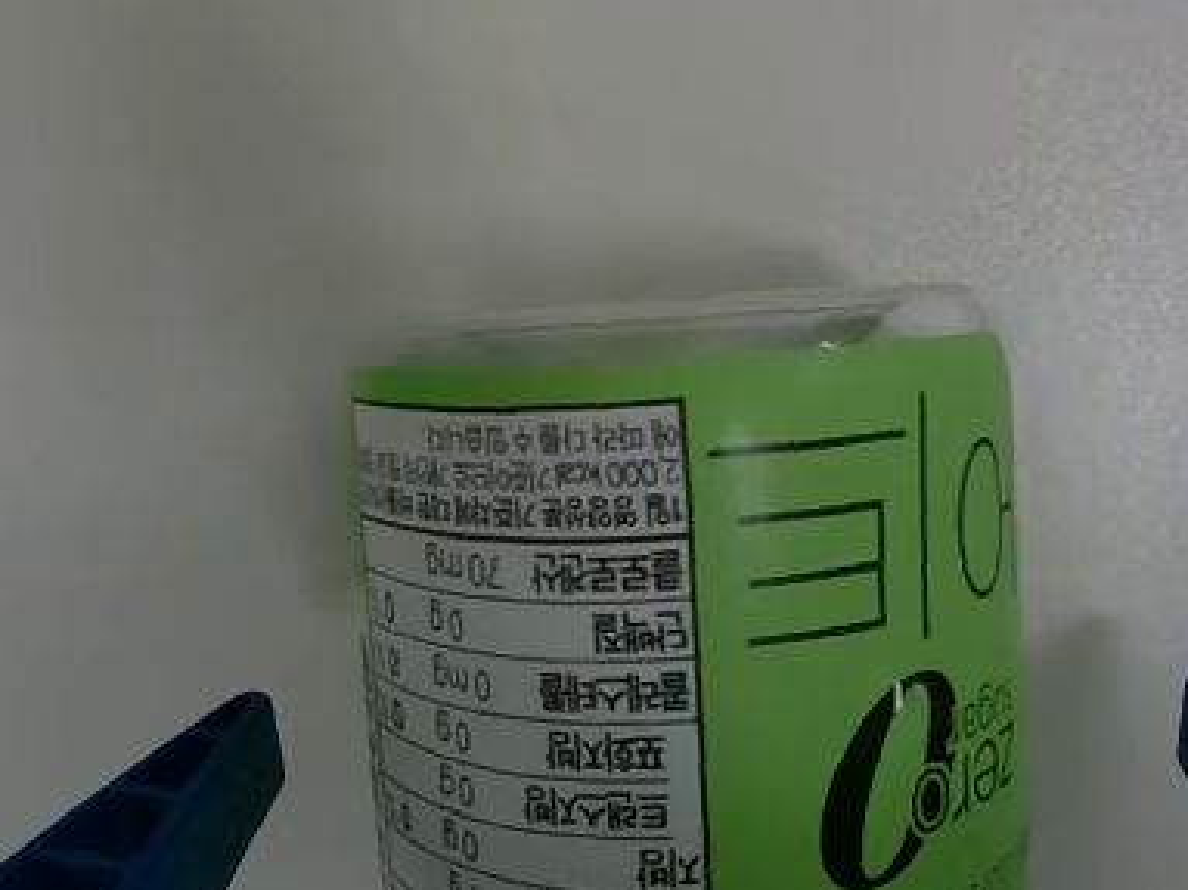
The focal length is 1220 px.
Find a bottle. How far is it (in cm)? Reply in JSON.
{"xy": [702, 801], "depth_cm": 9.2}
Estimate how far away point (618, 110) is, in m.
0.15
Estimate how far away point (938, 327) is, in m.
0.14
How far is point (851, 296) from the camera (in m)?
0.15
